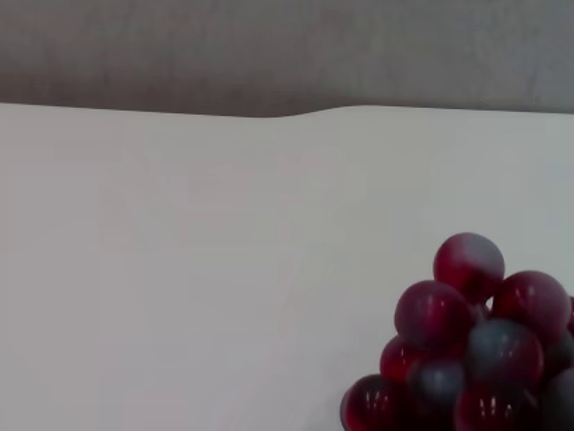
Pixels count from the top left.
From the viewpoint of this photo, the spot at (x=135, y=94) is 496 mm away.
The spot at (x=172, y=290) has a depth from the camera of 326 mm.
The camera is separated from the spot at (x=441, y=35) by 433 mm.
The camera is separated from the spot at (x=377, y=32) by 440 mm.
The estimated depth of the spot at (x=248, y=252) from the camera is 346 mm.
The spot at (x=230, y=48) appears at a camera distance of 464 mm.
